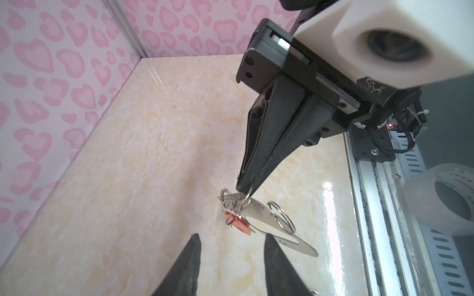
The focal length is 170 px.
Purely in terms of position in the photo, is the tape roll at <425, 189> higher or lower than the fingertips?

Higher

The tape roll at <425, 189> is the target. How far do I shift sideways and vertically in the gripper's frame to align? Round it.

Right 32 centimetres; down 9 centimetres

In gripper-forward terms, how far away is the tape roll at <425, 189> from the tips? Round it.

15 centimetres

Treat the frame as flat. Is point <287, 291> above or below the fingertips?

Below

